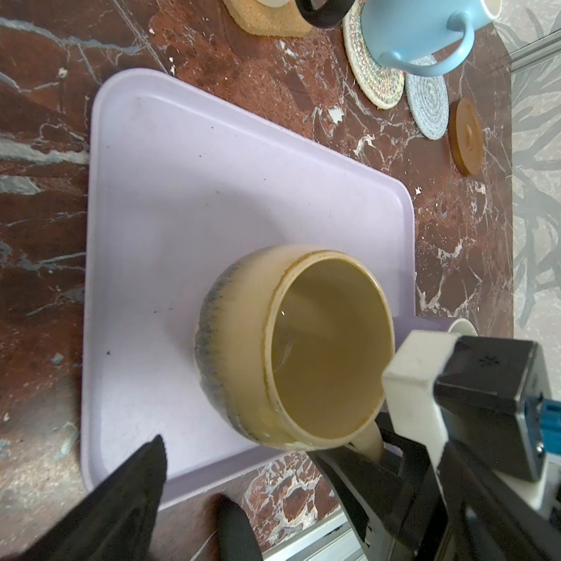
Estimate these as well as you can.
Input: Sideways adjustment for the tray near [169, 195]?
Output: Just about 7.6 centimetres to the left.
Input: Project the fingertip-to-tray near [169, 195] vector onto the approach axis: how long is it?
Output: Close to 12.7 centimetres.
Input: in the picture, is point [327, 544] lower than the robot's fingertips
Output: Yes.
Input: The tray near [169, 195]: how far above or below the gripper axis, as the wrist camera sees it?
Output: Just 4.6 centimetres up.
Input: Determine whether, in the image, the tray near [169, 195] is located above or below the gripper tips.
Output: The tray near [169, 195] appears above the gripper tips in the image.
